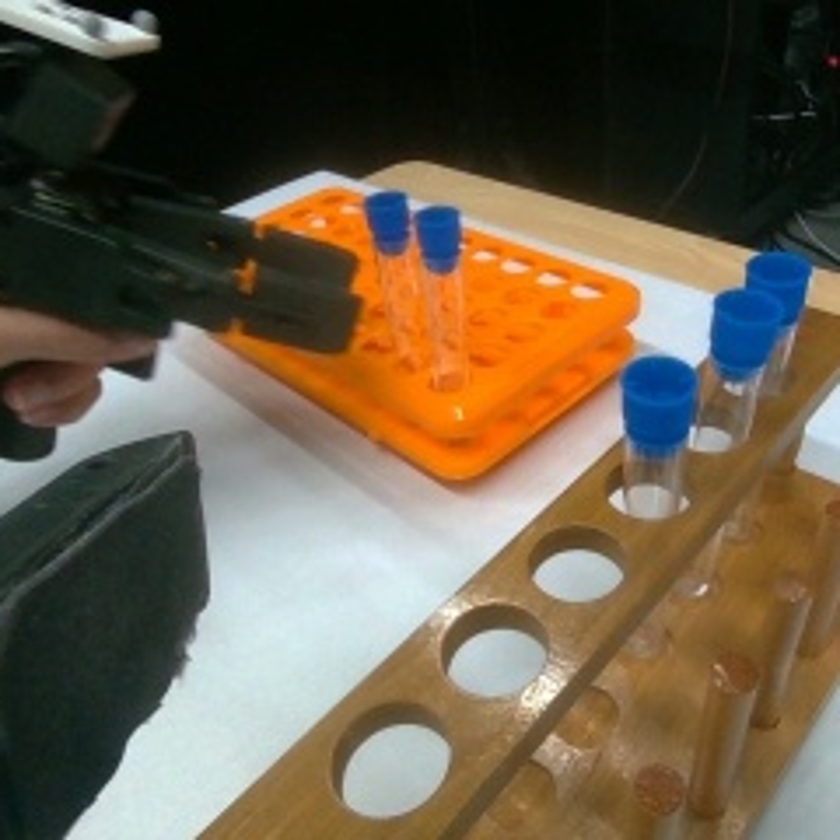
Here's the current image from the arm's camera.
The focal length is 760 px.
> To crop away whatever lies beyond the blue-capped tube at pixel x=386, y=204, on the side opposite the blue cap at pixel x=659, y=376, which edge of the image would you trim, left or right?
left
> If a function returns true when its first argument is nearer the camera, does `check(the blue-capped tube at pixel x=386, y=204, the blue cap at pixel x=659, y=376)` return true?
no
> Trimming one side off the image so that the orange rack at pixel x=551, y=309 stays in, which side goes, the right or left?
left
